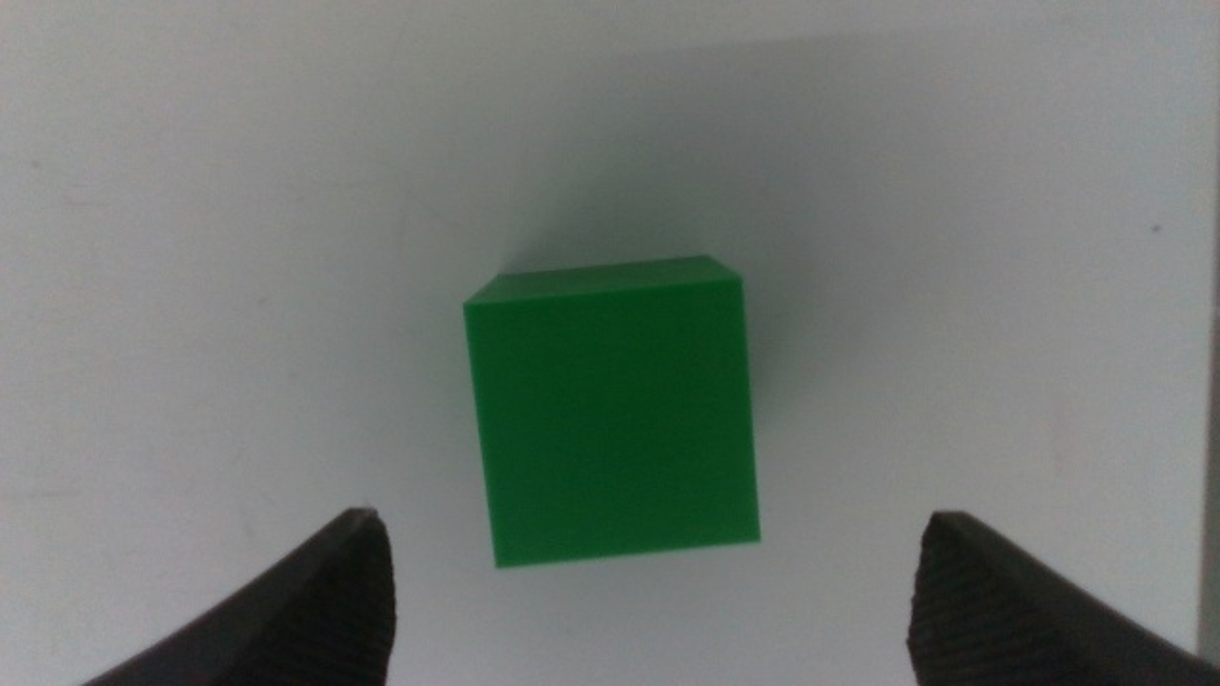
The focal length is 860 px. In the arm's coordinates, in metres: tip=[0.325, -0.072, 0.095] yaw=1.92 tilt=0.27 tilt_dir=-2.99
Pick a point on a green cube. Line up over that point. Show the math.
Green cube: pixel (607, 343)
Spot straight below the gripper: (631, 512)
Offset right in the image ~ -0.005 m
Offset up in the image ~ 0.031 m
Image right, in the arm's axes = (cos(yaw), sin(yaw)) = (cos(1.92), sin(1.92)) = (-0.342, 0.940)
Image up, in the arm's axes = (-sin(yaw), cos(yaw)) = (-0.940, -0.342)
Move = offset right * image right + offset up * image up = -0.005 * (-0.342, 0.940) + 0.031 * (-0.940, -0.342) = (-0.027, -0.015) m
Goal = tip + move = (0.325, -0.072) + (-0.027, -0.015) = (0.298, -0.087) m
Length of the move = sqrt((-0.027)**2 + (-0.015)**2) = 0.031 m
Lined up to begin with (within 0.02 m)? 0.031 >= 0.02, so no
